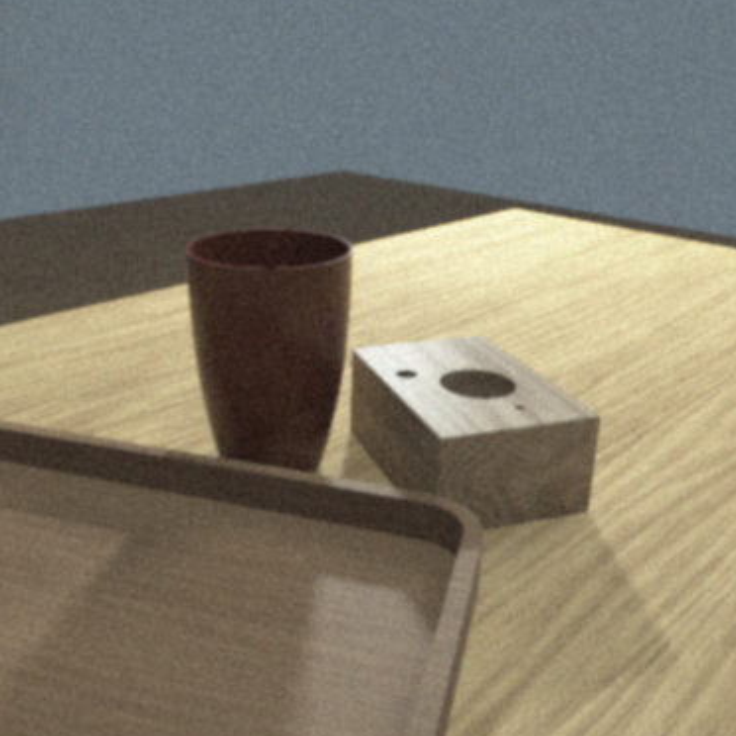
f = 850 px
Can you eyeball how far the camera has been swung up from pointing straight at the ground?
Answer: About 68 deg
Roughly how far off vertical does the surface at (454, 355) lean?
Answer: About 90 deg
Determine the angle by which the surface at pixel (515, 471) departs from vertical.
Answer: About 0 deg
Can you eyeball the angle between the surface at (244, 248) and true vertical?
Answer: About 0 deg
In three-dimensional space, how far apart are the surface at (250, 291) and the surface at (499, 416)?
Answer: About 11 centimeters
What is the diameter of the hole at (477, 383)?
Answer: About 3 centimeters
